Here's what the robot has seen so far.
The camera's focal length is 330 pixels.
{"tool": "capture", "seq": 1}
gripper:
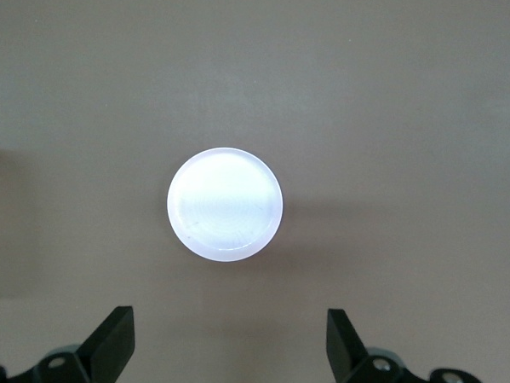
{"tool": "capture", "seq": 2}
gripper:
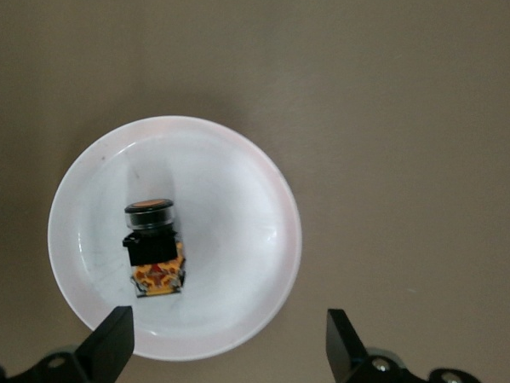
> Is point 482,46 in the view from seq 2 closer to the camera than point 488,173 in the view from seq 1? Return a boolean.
true
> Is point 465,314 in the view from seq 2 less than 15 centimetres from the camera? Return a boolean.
false
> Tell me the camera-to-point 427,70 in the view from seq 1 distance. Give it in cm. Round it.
52 centimetres
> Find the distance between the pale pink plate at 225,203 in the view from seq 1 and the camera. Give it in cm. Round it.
54 centimetres
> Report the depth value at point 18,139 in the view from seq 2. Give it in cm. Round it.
25 centimetres
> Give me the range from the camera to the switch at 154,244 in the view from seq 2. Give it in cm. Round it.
23 centimetres
